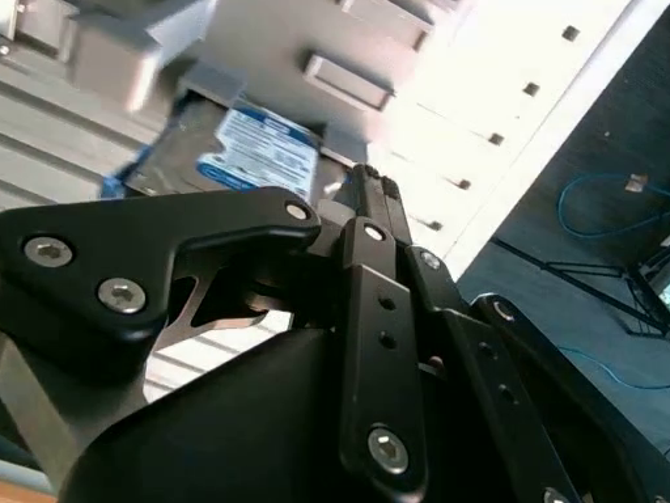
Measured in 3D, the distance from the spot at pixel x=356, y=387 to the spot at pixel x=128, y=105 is 17.6 cm.
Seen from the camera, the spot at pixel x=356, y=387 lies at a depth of 7.4 cm.
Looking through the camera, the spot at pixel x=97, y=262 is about 7.7 cm away.
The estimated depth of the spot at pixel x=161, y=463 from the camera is 6.0 cm.
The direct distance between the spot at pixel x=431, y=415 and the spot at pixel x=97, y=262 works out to 5.8 cm.
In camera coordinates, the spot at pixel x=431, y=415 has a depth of 8.5 cm.
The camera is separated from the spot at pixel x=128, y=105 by 20.6 cm.
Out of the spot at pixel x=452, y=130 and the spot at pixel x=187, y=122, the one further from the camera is the spot at pixel x=452, y=130.
